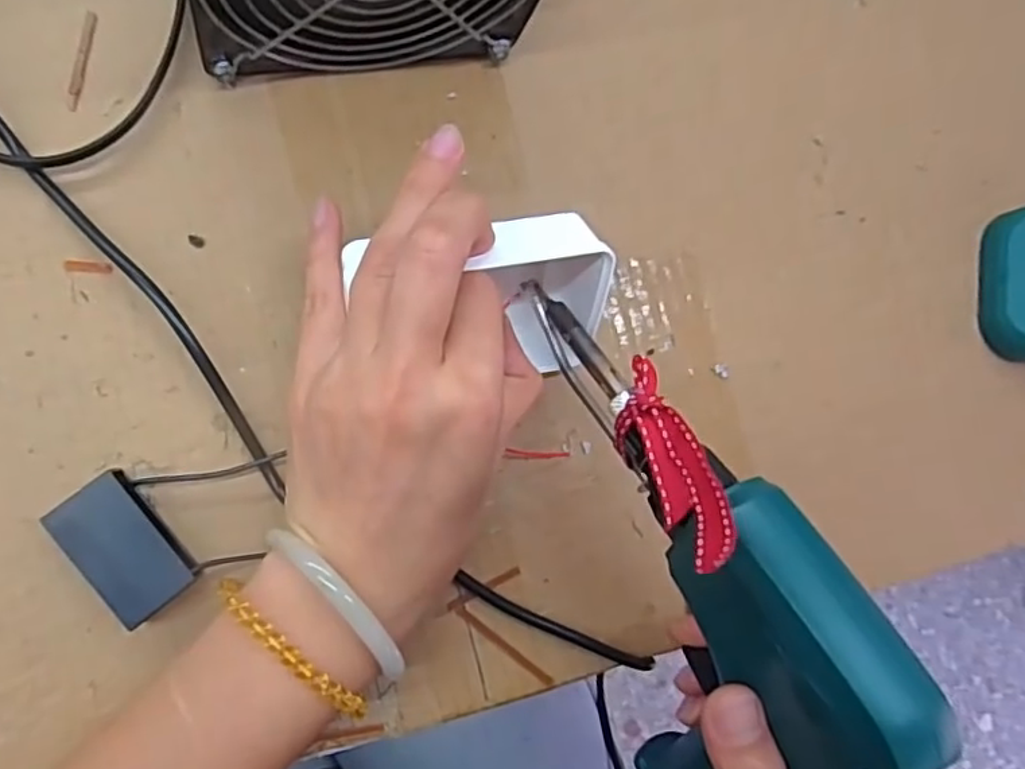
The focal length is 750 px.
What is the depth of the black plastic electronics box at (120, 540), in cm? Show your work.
Edges: (76, 491), (168, 606)
Actual size ~ 5.1 cm
Apparent size = sqrt((168 - 76)**2 + (606 - 491)**2) = 147 px
Depth = focal length * actual size / apparent size = 750 * 5.1 / 147 = 26.0 cm
